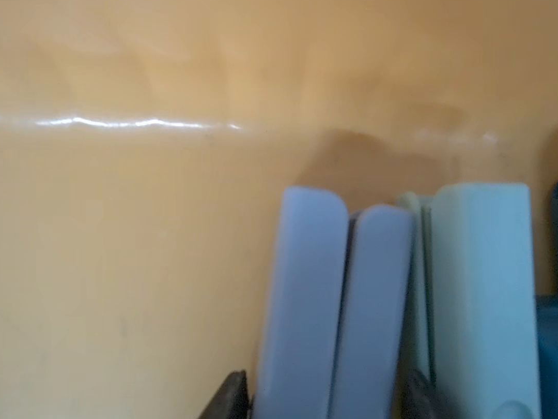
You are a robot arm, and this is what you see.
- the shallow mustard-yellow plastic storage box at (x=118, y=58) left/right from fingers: 2.0 inches left.
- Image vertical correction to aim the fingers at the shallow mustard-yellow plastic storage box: Up.
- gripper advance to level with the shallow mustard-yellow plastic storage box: 1.0 inches.
